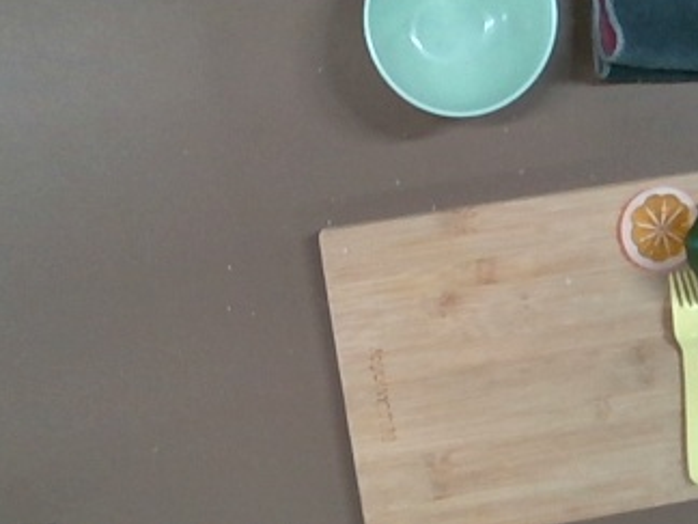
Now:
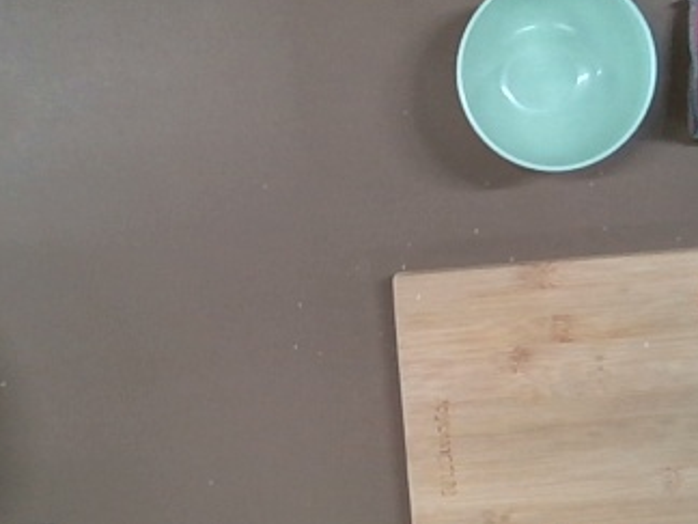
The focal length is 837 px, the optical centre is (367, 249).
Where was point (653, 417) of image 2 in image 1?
[579, 349]
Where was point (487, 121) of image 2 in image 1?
[400, 73]
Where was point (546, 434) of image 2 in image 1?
[478, 374]
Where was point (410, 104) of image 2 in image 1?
[323, 61]
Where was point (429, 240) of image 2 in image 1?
[352, 194]
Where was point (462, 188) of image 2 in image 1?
[380, 141]
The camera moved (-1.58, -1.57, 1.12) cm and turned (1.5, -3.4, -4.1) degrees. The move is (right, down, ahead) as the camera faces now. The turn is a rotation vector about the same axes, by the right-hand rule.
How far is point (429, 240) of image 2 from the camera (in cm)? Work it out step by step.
Same point in image 1: (352, 194)
Lens distortion: small
Without the rotation = (352, 194) rotated by (-1.5, 3.4, 4.1) degrees = (405, 217)
Disparity in x = 405 − 429 = -24 px
Pixels from centre = 405 − 367 = 38 px
Depth = (focal length × move right − pixels from centre × move ahead) ÷ disparity = (837 × (-1.58) − 38 × 1.12) ÷ (-24) = (-1322.46 − 42.56) ÷ (-24) = -1365.02 ÷ (-24) = 56.9 cm
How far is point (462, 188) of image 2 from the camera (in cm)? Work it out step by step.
Same point in image 1: (380, 141)
Lens distortion: small
Without the rotation = (380, 141) rotated by (-1.5, 3.4, 4.1) degrees = (437, 166)
Disparity in x = 437 − 462 = -25 px
Pixels from centre = 437 − 367 = 70 px
Depth = (focal length × move right − pixels from centre × move ahead) ÷ disparity = (837 × (-1.58) − 70 × 1.12) ÷ (-25) = (-1322.46 − 78.4) ÷ (-25) = -1400.86 ÷ (-25) = 56.0 cm
